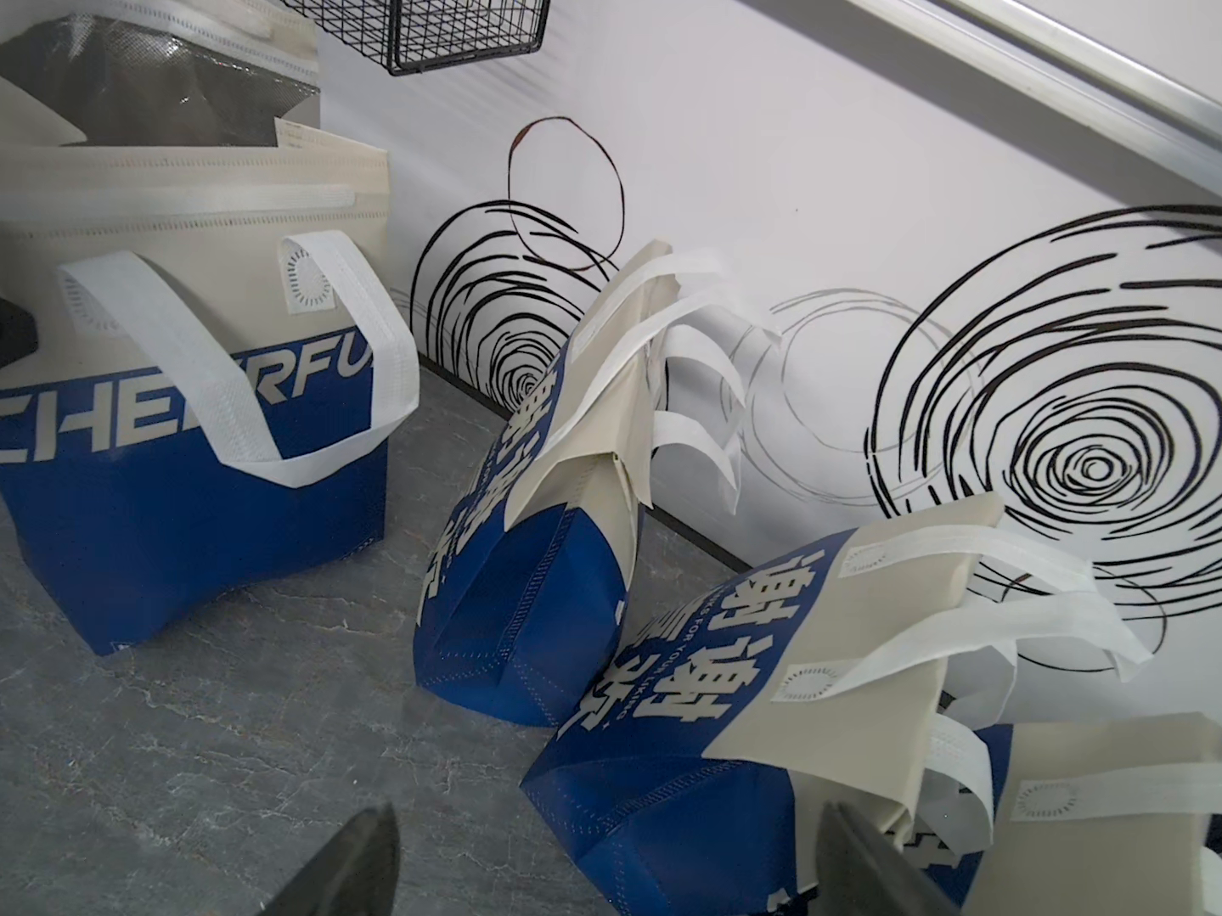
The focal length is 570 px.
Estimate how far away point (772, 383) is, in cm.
51.6
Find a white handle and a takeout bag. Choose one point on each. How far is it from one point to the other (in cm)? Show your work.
White handle: pixel (118, 281), depth ≈ 24.4 cm
Takeout bag: pixel (763, 705), depth ≈ 24.9 cm
Gap in the image plane ≈ 32.7 cm
Depth gap = 24.9 − 24.4 = 0.5 cm
Distance = √(gap in the image plane² + depth gap²) = √(32.7² + 0.5²) = 32.7 cm
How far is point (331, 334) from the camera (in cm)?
31.8
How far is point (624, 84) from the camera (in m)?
0.437
